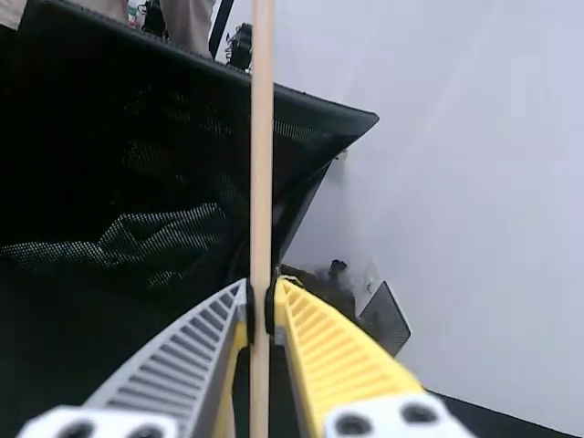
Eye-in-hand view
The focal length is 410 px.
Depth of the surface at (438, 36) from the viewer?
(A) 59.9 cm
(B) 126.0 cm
B
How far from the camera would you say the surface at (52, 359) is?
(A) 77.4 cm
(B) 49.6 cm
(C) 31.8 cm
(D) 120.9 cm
C
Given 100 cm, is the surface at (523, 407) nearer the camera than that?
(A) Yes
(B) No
A
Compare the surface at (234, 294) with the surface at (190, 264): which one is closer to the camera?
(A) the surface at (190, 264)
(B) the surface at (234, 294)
B
